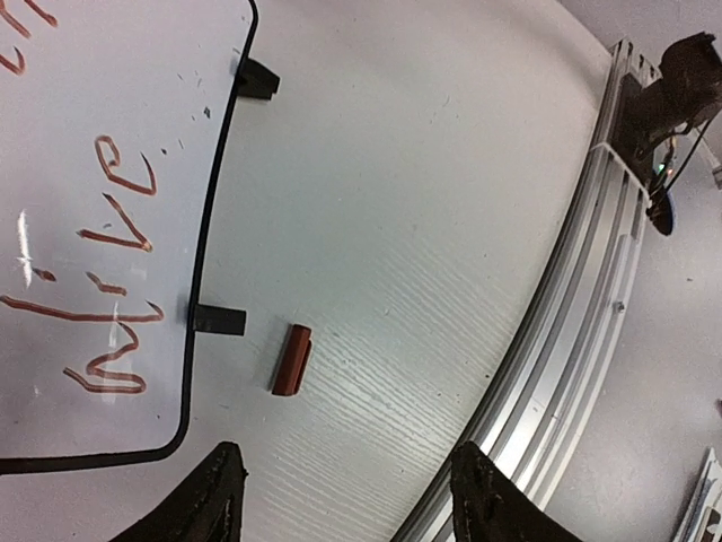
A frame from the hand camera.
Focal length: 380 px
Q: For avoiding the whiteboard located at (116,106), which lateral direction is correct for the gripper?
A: right
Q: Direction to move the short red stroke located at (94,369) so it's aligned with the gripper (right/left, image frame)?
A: right
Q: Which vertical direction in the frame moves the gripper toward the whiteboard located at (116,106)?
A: up
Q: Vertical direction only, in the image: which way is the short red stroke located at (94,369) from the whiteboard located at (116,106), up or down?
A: down
